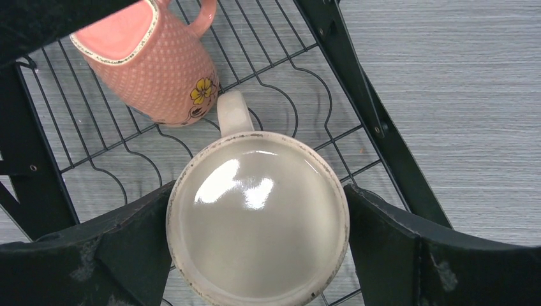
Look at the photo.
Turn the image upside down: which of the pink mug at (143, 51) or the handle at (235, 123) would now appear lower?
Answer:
The pink mug
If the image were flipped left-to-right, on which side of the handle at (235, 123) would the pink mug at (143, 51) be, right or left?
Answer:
Right
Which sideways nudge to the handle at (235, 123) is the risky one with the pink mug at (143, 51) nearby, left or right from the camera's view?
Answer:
Left
